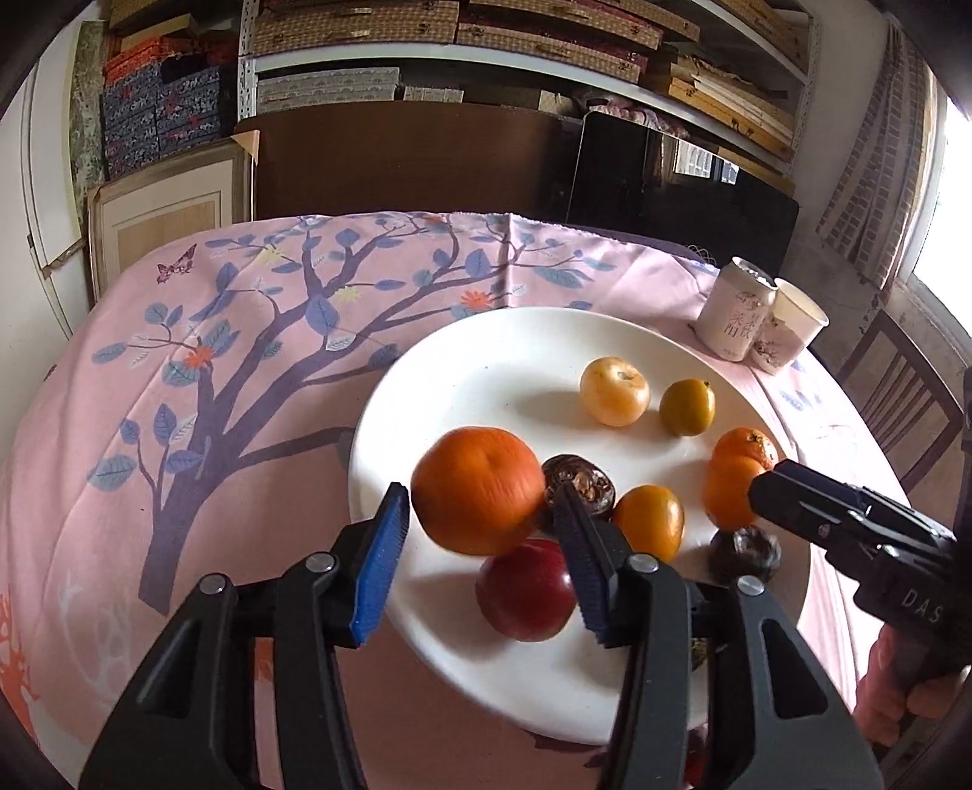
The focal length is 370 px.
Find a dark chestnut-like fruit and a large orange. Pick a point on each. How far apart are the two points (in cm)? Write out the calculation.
Dark chestnut-like fruit: at (744, 552), depth ≈ 14.1 cm
Large orange: at (477, 484), depth ≈ 10.4 cm
Gap across the image ≈ 14.2 cm
Depth gap = 14.1 − 10.4 = 3.7 cm
Total distance = √(gap across the image² + depth gap²) = √(14.2² + 3.7²) = 14.7 cm
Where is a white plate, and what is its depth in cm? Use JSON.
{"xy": [504, 369], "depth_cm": 23.3}
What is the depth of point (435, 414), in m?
0.197
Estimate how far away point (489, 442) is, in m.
0.114
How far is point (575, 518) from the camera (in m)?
0.098
